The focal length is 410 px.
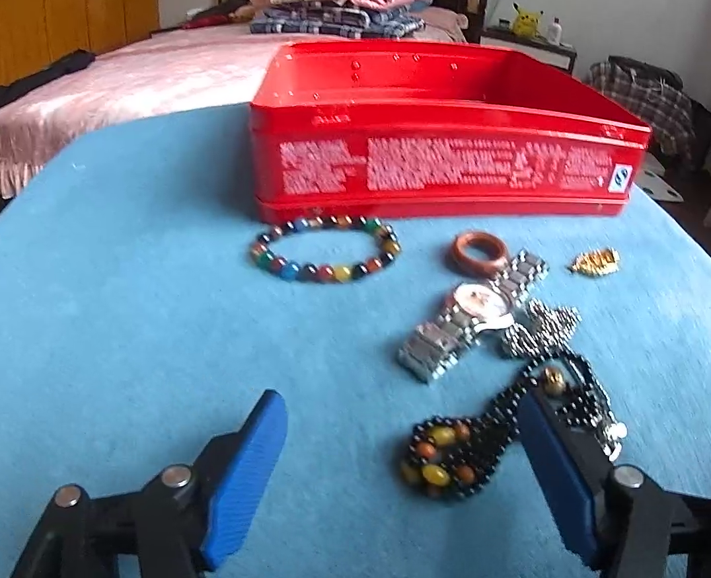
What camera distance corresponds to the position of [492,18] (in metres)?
1.85

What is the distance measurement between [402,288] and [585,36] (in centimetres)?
238.3

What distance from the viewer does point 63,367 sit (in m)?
0.14

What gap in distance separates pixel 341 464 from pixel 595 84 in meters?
2.19

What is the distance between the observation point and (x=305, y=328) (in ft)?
0.54

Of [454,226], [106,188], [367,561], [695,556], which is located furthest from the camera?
[106,188]

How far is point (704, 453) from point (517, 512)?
3.47 inches

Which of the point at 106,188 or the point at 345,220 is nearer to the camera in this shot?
the point at 345,220

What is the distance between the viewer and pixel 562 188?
0.22 metres

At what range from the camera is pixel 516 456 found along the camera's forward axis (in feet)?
0.39

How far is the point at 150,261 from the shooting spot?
0.649ft

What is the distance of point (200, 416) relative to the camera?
0.13 metres

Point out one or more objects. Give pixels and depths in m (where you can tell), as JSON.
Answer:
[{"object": "rectangular red metal tin", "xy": [441, 163], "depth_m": 0.202}, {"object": "reddish-brown ring", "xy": [480, 254]}, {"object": "blue-carpeted table", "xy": [104, 338], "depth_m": 0.158}, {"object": "multicoloured bead bracelet", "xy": [326, 256]}, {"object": "silver metal-band wristwatch", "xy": [471, 311]}, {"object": "small gold trinket", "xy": [595, 260], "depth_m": 0.191}]

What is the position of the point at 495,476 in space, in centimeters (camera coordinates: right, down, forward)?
(4.4, 6.0, 11.5)

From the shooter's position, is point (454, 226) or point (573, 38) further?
point (573, 38)

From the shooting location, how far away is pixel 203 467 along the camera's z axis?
0.08 m

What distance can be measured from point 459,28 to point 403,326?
2.27 m

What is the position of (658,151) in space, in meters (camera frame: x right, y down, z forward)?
(1.585, -0.754, 1.631)
